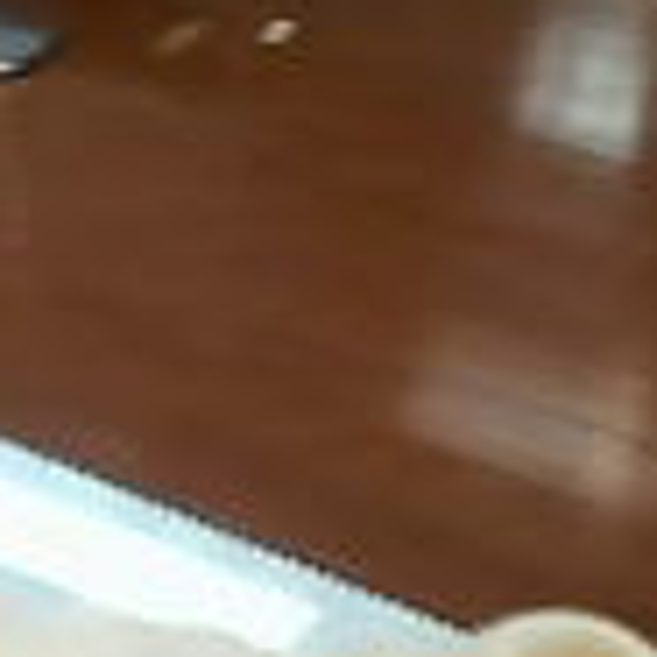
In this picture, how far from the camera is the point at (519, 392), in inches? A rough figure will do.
I'd say 43 inches.
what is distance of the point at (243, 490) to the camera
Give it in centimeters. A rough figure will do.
102 centimeters, roughly.
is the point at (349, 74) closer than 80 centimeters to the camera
no
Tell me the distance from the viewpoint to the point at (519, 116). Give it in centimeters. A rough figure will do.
134 centimeters.
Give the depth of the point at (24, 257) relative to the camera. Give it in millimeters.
I'd say 1219 millimeters.
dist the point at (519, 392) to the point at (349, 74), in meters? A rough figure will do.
About 0.42 meters apart.
